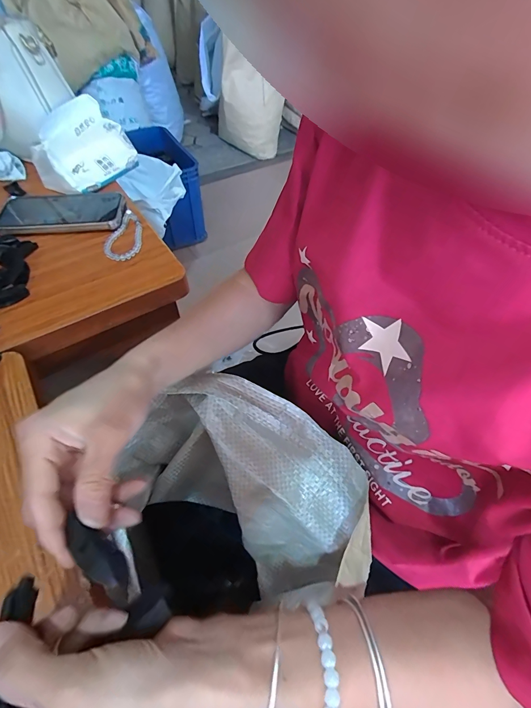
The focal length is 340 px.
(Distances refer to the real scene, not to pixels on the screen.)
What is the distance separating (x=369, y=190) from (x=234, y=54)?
1761 millimetres

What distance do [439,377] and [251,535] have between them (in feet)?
0.87

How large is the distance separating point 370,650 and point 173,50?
298.5 cm

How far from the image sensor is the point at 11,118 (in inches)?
20.64

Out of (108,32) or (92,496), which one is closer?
(92,496)

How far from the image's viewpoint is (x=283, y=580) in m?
0.37

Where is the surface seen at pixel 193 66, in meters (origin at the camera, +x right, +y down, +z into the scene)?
(-0.474, -1.888, 2.243)

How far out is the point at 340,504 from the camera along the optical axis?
33.5 centimetres

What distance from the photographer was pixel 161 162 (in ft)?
3.13

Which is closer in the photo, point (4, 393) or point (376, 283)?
point (376, 283)

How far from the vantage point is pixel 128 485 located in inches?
9.07

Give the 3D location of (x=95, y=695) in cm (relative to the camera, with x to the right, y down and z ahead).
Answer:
(-7.0, 14.0, 14.0)

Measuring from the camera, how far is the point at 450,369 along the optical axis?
17.5cm

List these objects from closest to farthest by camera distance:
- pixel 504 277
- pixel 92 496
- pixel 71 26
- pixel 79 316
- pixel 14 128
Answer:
pixel 504 277, pixel 92 496, pixel 79 316, pixel 14 128, pixel 71 26

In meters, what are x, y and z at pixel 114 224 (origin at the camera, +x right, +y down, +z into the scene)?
(-0.210, -0.181, 0.477)

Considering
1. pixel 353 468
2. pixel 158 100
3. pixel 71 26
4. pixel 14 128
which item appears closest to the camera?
pixel 353 468

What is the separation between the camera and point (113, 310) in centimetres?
40.7

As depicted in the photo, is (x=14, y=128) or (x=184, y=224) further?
(x=184, y=224)

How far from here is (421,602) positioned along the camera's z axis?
22.0 centimetres

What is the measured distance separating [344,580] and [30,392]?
325 mm

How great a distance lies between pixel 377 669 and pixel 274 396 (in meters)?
0.21

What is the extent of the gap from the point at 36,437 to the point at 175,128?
199.0 cm

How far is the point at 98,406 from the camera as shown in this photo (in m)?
0.22
